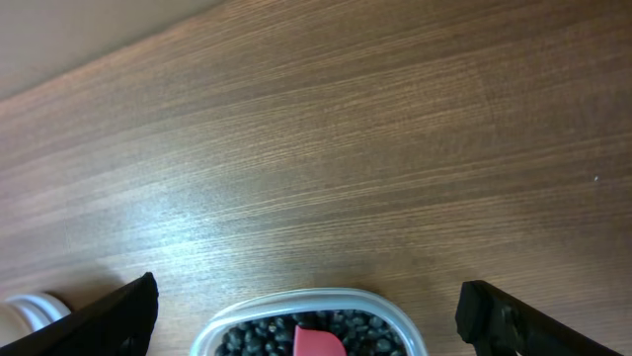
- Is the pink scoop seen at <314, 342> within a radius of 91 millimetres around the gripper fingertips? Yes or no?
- No
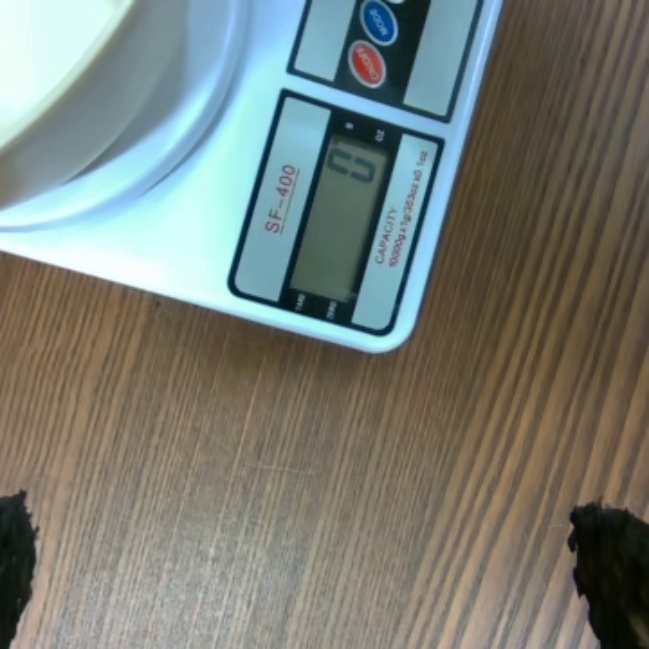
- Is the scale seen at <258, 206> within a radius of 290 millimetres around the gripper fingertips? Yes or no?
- Yes
